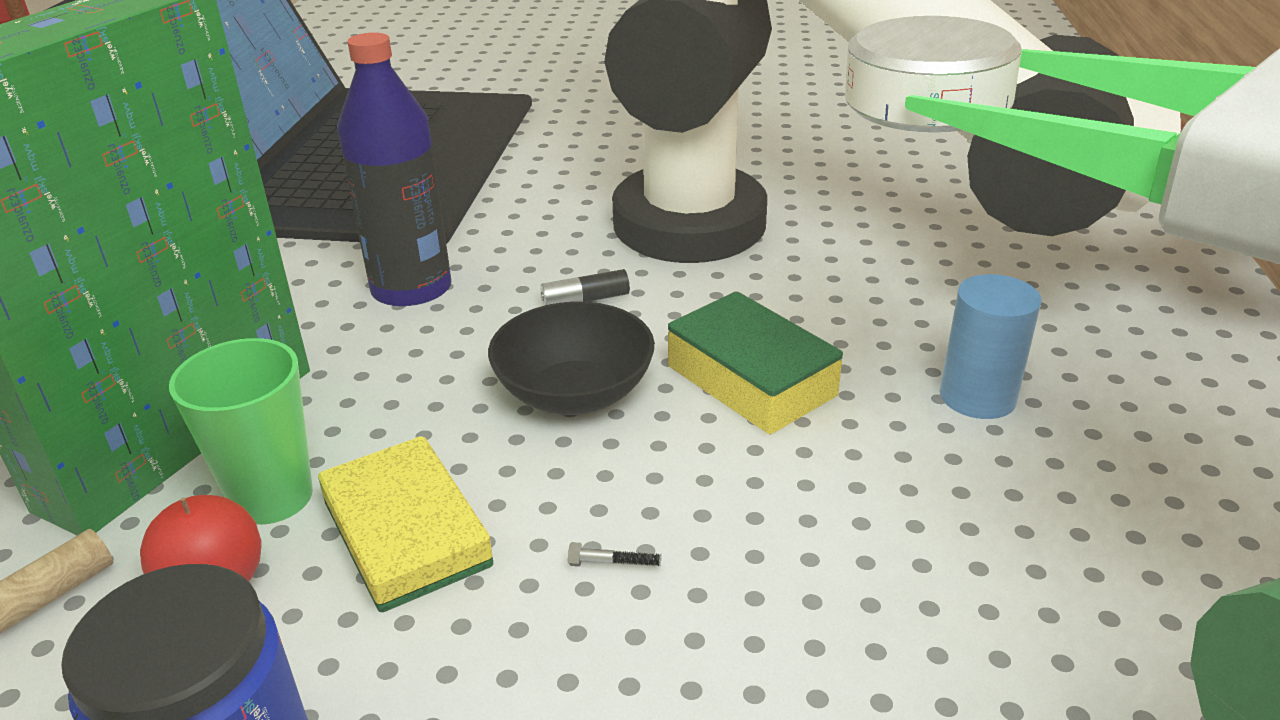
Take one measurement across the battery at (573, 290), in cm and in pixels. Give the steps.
Real size: about 7.2 cm
Endpoints: (541, 296), (628, 281)
Size in the image = sqrt((628 - 541)^2 + (296 - 281)^2) = 88 px
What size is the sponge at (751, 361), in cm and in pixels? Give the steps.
Real size: about 12.0 cm
Endpoints: (677, 319), (823, 402)
Size in the image = sqrt((823 - 677)^2 + (402 - 319)^2) = 168 px
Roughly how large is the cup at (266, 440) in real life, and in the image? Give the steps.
Real size: about 11.3 cm
Endpoints: (218, 344), (300, 509)
Size in the image = sqrt((300 - 218)^2 + (509 - 344)^2) = 184 px
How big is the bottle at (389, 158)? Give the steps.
Real size: about 21.4 cm
Endpoints: (364, 33), (418, 304)
Size in the image = sqrt((418 - 364)^2 + (304 - 33)^2) = 276 px
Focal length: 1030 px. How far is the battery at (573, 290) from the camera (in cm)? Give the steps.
Depth = focal length * real size / size in the image = 1030 * 7.2 / 88 = 84.3 cm
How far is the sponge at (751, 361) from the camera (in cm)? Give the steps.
Depth = focal length * real size / size in the image = 1030 * 12.0 / 168 = 73.6 cm
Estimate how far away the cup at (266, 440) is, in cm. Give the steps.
Depth = focal length * real size / size in the image = 1030 * 11.3 / 184 = 63.3 cm
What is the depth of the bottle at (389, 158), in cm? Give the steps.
Depth = focal length * real size / size in the image = 1030 * 21.4 / 276 = 79.9 cm
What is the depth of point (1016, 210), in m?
0.722
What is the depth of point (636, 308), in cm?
83.6
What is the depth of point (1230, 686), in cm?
36.4
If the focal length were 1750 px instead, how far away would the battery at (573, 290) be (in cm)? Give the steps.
Depth = focal length * real size / size in the image = 1750 * 7.2 / 88 = 143.2 cm
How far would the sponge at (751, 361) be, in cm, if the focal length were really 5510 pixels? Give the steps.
Depth = focal length * real size / size in the image = 5510 * 12.0 / 168 = 393.6 cm
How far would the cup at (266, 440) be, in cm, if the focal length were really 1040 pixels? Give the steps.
Depth = focal length * real size / size in the image = 1040 * 11.3 / 184 = 63.9 cm
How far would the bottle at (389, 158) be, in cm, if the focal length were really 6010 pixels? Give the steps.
Depth = focal length * real size / size in the image = 6010 * 21.4 / 276 = 466.0 cm
